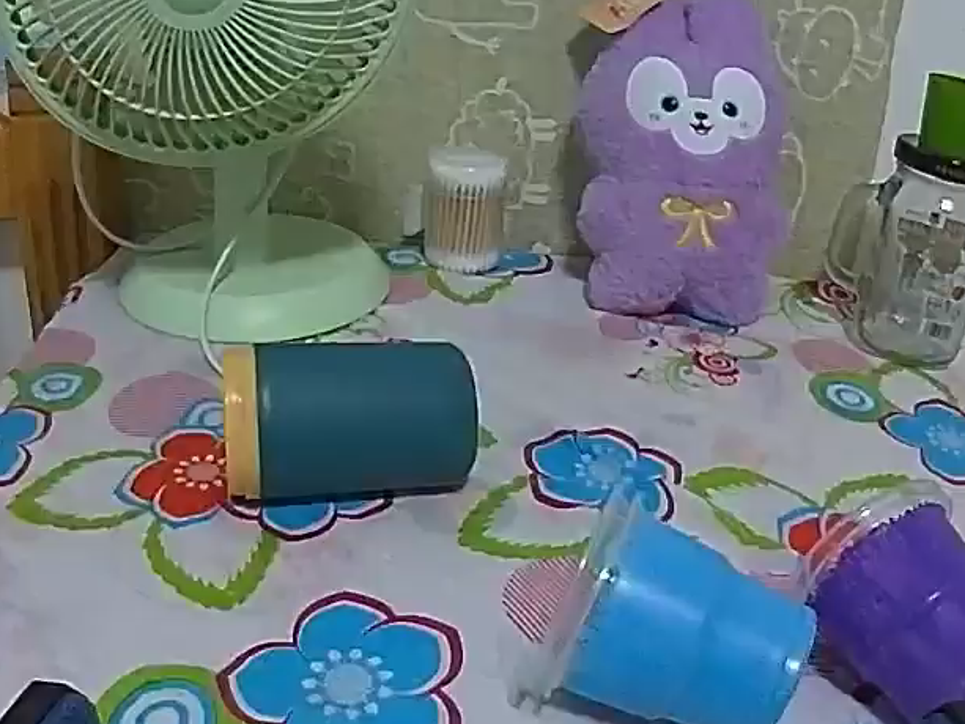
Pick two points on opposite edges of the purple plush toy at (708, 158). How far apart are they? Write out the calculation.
True span ≈ 13.4 cm
Edge pixels: (580, 158), (784, 158)
Span in the image = 784 − 580 = 204 px
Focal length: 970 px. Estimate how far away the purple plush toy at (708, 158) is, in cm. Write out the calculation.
Depth = focal length × true span ÷ span in the image = 970 × 13.4 ÷ 204 = 63.7 cm
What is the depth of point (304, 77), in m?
0.461
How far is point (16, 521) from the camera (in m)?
0.388
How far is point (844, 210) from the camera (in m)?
0.698
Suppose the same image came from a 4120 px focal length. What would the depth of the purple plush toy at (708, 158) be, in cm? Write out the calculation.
Depth = focal length × true span ÷ span in the image = 4120 × 13.4 ÷ 204 = 270.6 cm
